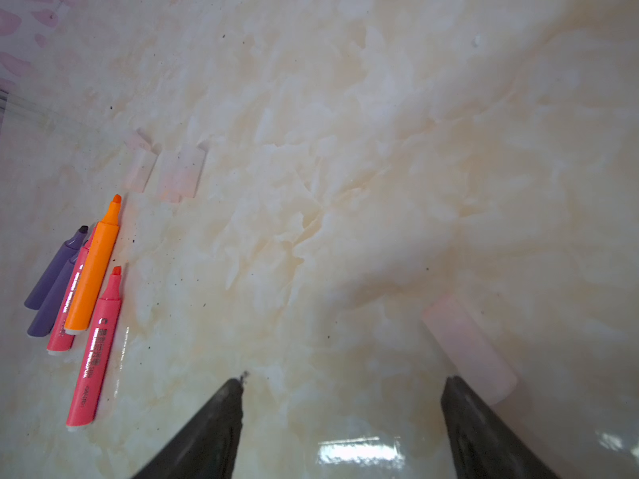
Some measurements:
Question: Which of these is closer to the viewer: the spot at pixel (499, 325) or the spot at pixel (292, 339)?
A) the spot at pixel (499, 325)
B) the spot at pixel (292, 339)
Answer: A) the spot at pixel (499, 325)

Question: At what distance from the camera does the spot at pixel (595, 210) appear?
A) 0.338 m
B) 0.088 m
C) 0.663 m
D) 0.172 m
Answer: B) 0.088 m

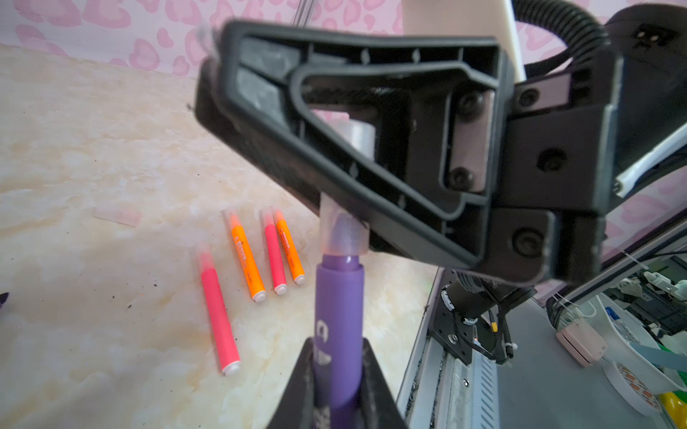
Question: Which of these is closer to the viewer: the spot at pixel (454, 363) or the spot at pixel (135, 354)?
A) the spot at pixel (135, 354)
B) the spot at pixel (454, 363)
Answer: A) the spot at pixel (135, 354)

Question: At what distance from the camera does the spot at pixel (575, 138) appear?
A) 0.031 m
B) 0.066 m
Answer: B) 0.066 m

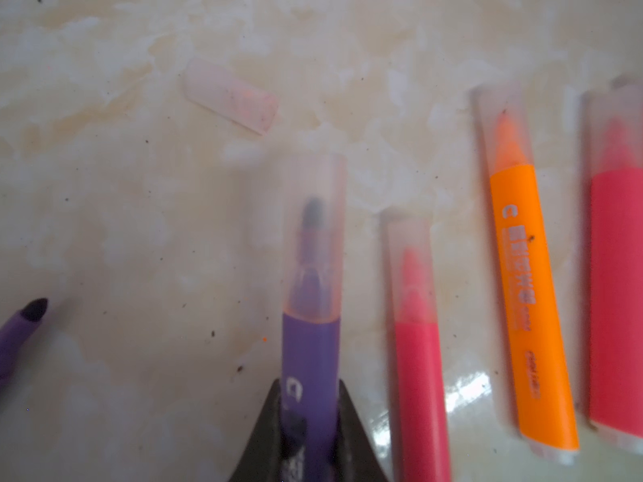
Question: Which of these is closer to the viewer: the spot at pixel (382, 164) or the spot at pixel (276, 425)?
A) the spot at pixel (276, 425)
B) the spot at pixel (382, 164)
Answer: A) the spot at pixel (276, 425)

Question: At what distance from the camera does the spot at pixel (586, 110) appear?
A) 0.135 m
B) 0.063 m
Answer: A) 0.135 m

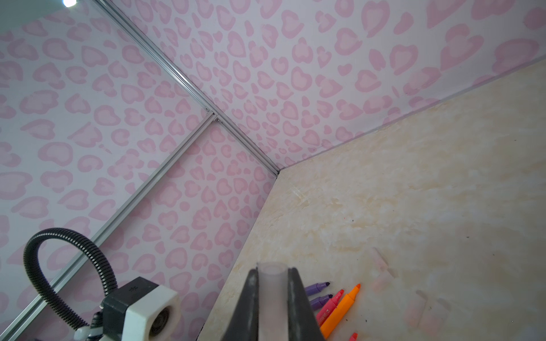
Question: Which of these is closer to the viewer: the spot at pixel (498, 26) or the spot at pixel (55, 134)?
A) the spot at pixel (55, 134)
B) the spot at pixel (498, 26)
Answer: B) the spot at pixel (498, 26)

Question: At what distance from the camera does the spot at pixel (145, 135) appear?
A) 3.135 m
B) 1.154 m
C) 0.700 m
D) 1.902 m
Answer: C) 0.700 m

